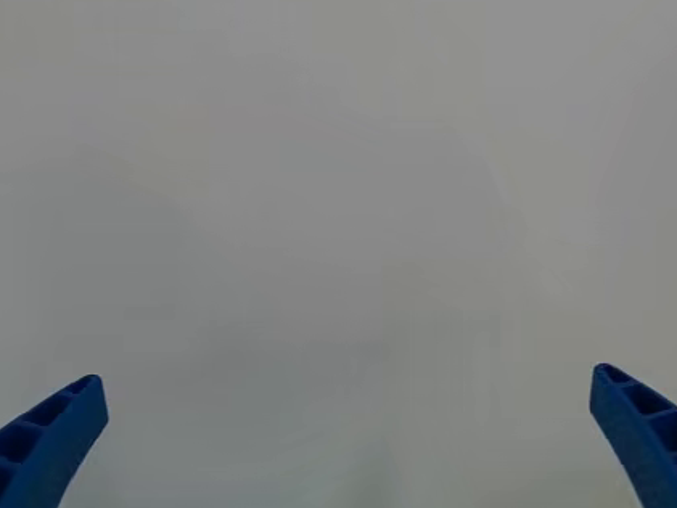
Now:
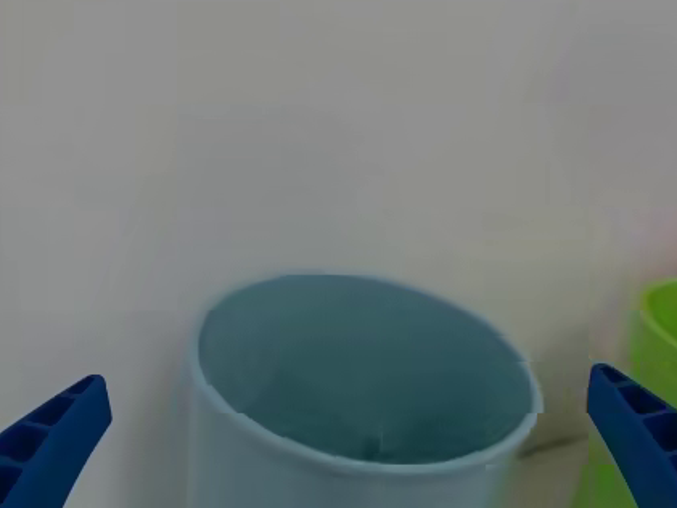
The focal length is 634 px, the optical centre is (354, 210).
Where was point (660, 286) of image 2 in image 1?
out of view
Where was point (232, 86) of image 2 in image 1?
[64, 240]
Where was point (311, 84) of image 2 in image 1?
[222, 219]
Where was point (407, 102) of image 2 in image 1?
[418, 227]
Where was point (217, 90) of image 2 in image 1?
[36, 251]
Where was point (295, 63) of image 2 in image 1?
[184, 187]
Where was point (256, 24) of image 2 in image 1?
[91, 128]
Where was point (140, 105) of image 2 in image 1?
out of view
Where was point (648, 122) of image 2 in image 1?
out of view
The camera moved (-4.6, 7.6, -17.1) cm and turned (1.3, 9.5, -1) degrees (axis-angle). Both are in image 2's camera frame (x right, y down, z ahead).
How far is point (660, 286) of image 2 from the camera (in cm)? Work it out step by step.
In image 1: out of view, so can't triangulate
Depth by eye ≈ 42.9 cm
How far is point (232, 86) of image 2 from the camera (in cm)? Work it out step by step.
In image 1: (64, 240)
Lens distortion: small
Without the rotation = (64, 240) rotated by (-1.3, -9.5, 1) degrees = (-76, 252)
Shift in x = -76 − 232 = -308 px
Pixels from centre = -76 − 354 = -430 px
Depth = (focal length × move right − pixels from centre × move ahead) ÷ shift = (634 × (-4.6) − (-430) × (-17.1)) ÷ (-308) = (-2916.4 − 7353) ÷ (-308) = -10269.4 ÷ (-308) = 33.3 cm
